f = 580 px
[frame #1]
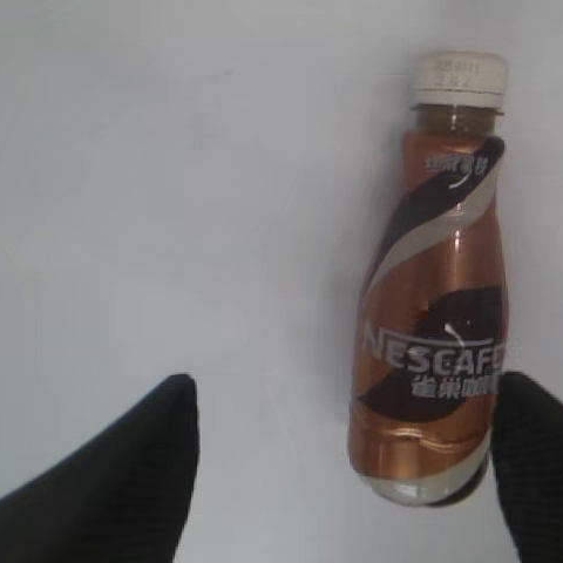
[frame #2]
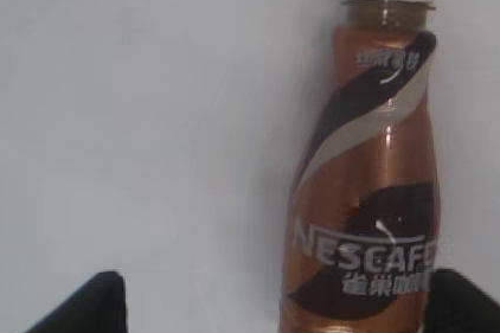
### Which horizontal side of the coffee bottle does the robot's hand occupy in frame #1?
left

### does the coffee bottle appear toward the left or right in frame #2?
right

